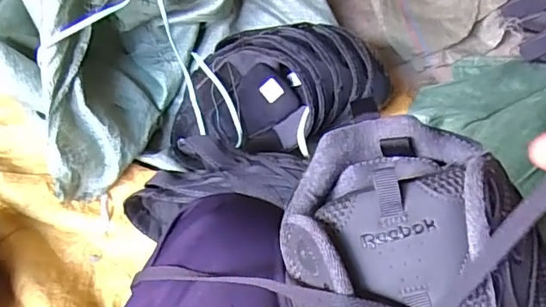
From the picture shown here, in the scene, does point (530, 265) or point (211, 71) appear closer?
point (530, 265)

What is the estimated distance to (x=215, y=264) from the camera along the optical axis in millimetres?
293

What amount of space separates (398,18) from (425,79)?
0.394 ft

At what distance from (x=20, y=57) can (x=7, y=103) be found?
142 mm

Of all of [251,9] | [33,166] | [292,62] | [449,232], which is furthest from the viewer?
[251,9]

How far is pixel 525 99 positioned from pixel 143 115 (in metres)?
0.592

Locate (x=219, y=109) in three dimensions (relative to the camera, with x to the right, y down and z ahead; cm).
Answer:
(-8.0, -6.5, 78.4)

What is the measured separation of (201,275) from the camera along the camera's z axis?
0.287 meters

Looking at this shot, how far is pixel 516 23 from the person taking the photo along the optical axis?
86.5cm

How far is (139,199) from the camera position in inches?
27.59

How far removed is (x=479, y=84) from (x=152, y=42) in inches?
20.87

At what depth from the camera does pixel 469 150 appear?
0.284 m

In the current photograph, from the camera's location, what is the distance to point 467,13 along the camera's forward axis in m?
0.907

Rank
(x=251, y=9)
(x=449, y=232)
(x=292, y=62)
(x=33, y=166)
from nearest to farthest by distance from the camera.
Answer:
(x=449, y=232), (x=292, y=62), (x=33, y=166), (x=251, y=9)

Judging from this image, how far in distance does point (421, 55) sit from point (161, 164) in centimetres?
46.1

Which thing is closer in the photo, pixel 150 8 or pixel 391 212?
pixel 391 212

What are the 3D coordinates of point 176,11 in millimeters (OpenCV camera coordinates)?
(-145, -214, 796)

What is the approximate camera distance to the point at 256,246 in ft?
1.005

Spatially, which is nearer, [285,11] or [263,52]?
[263,52]

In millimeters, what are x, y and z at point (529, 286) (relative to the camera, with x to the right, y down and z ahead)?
(121, 63, 249)

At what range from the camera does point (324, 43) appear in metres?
0.722

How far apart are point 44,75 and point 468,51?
0.666m

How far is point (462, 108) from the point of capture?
2.719 feet
